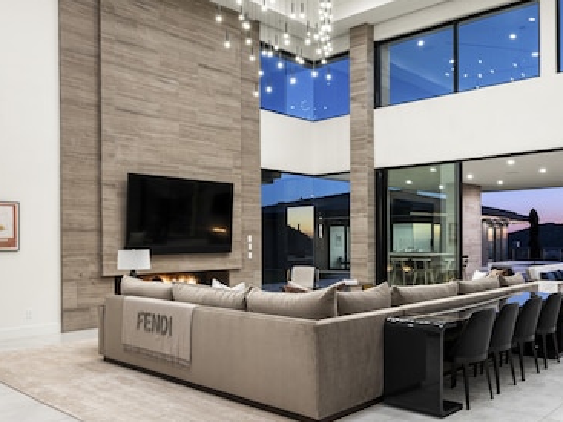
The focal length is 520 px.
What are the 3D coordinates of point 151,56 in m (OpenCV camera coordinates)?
(-2.08, -2.54, 9.05)

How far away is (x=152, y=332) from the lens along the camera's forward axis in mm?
5225

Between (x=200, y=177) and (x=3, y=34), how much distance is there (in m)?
3.42

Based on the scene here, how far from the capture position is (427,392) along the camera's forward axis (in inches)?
151

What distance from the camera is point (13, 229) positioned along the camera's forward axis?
25.4 feet

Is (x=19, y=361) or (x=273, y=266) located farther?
(x=273, y=266)

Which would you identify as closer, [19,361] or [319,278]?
[19,361]

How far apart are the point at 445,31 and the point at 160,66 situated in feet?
16.8

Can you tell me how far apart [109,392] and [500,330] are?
3.49 meters

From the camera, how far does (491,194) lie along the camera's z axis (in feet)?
57.6

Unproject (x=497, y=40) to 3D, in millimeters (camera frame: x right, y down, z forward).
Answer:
(3751, -2961, 8592)

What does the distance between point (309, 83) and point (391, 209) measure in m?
3.61

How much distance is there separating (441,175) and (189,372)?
20.7ft

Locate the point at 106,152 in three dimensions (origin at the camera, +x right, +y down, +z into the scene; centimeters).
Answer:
(-260, -88, 847)

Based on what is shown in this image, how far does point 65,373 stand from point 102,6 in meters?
5.60

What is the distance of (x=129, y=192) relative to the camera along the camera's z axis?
335 inches

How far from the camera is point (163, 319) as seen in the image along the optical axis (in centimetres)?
510

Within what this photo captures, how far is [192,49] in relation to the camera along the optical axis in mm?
9577

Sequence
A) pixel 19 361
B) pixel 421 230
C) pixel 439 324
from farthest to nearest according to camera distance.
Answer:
pixel 421 230 → pixel 19 361 → pixel 439 324

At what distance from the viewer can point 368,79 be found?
1038 centimetres

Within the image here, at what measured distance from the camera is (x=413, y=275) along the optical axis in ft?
32.4

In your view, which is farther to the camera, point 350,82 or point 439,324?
point 350,82

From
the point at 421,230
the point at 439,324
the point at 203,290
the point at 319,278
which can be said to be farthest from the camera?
the point at 319,278
